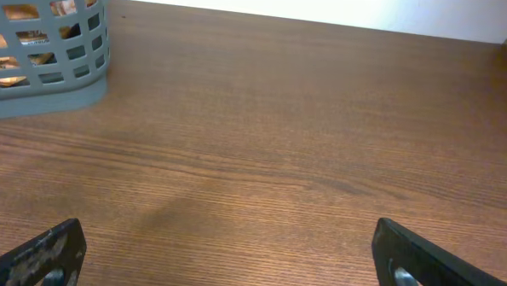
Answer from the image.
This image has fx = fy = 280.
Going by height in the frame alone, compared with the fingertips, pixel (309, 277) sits lower.
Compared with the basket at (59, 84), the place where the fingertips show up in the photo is lower.
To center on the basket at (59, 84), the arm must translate left.
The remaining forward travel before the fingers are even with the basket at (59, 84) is 213 millimetres.
